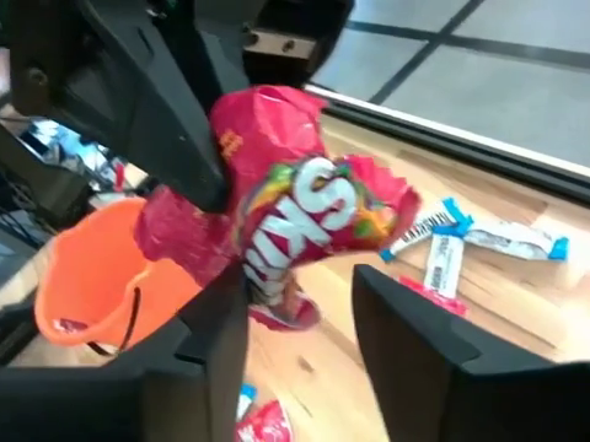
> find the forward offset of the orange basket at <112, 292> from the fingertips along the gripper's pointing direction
33.7 centimeters
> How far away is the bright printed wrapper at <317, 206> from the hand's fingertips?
3.0 centimeters
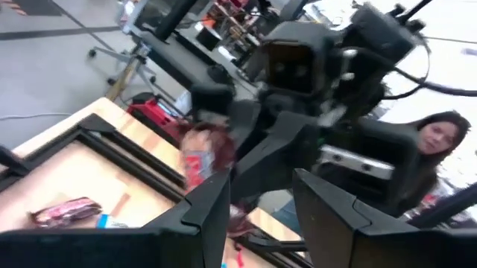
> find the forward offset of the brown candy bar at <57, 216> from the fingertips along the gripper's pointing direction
19.3 centimeters
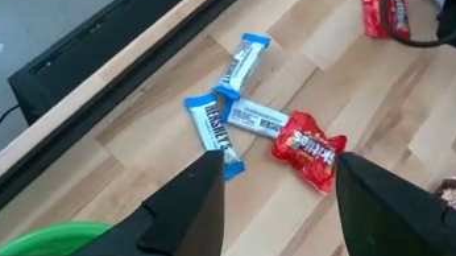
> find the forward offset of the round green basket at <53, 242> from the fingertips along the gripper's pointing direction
13.5 centimeters
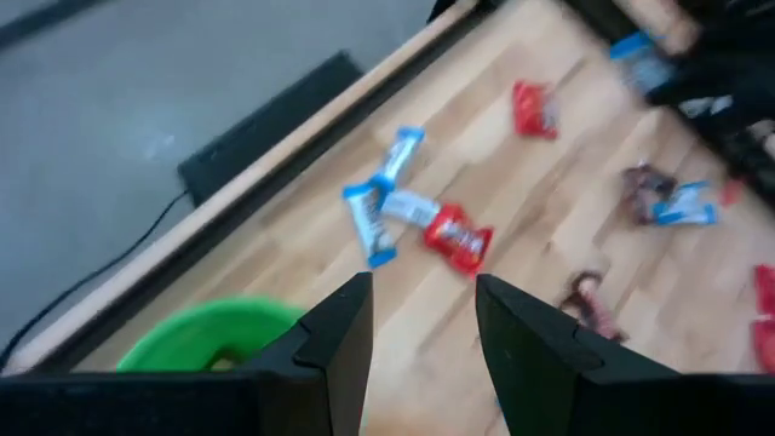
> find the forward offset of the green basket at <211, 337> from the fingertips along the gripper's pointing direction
17.3 centimeters
